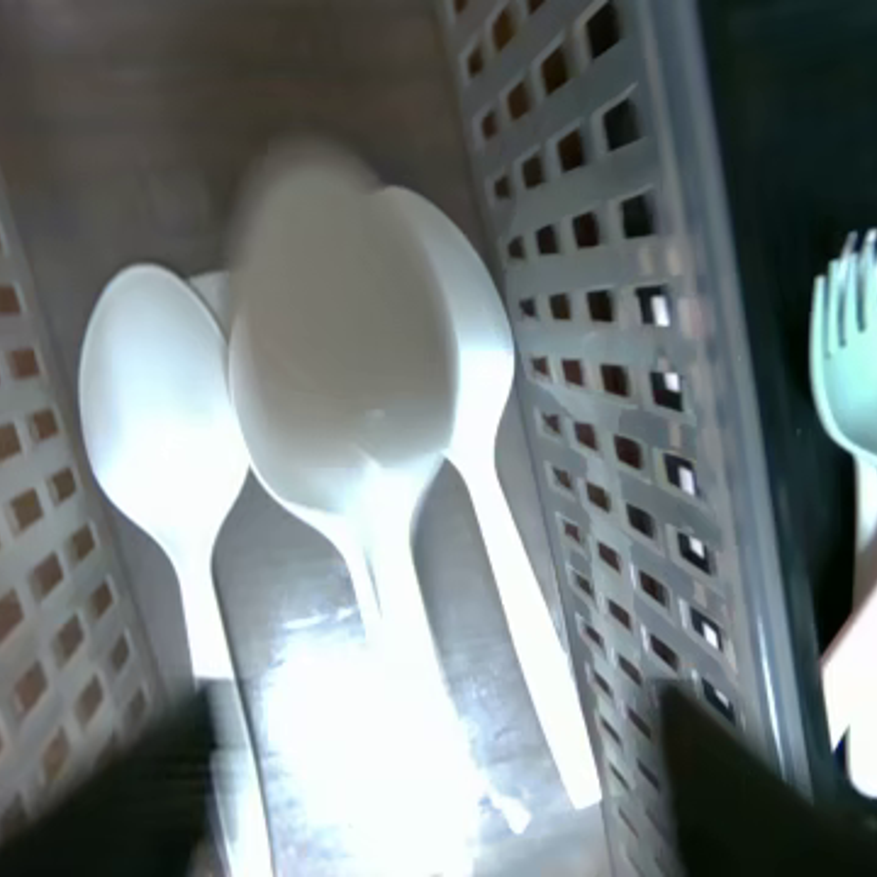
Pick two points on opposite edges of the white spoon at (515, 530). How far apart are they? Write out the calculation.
Real span ≈ 17.0 cm
Edges: (428, 200), (589, 805)
Apparent span = sqrt((589 - 428)^2 + (805 - 200)^2) = 626 px
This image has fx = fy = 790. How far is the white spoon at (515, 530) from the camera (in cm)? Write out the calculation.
Distance from the camera = focal length * real span / apparent span = 790 * 17.0 / 626 = 21.5 cm
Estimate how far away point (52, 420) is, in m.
0.176
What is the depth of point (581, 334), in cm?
15.3
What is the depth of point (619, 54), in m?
0.112
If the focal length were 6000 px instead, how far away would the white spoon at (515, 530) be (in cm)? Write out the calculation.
Distance from the camera = focal length * real span / apparent span = 6000 * 17.0 / 626 = 162.9 cm
